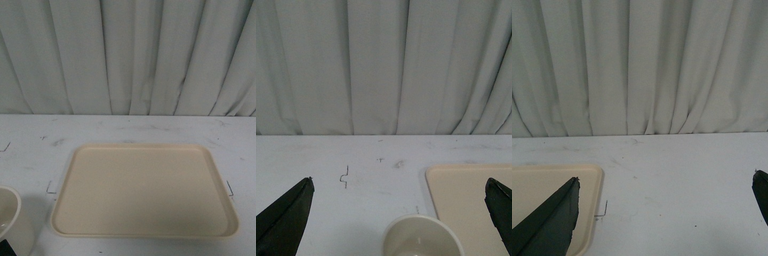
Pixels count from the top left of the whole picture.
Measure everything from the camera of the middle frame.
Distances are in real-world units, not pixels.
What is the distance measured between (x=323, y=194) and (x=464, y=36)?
440mm

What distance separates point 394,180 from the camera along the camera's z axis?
455 millimetres

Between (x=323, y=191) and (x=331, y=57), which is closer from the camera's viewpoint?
(x=323, y=191)

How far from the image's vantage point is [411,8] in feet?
1.325

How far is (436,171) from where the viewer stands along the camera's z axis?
484 millimetres

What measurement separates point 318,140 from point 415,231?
374mm

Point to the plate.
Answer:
[467,197]

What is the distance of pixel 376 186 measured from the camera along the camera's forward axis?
1.443 ft

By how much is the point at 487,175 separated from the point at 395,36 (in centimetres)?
36.2

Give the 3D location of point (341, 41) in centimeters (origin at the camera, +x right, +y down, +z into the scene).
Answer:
(-8.8, -17.8, 43.9)

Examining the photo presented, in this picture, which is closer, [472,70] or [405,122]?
[472,70]

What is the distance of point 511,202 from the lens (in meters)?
0.083

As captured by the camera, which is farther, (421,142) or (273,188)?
(421,142)

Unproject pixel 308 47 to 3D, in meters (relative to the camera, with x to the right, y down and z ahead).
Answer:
(-0.156, -0.166, 0.434)

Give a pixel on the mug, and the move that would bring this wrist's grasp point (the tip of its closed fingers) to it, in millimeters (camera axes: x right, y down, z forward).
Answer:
[421, 237], offset (49, 134, 201)

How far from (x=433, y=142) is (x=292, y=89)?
1.262 ft

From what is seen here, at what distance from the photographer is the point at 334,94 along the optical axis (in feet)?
1.658

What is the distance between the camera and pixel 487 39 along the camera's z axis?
0.464 meters

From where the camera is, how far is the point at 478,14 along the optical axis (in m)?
0.437
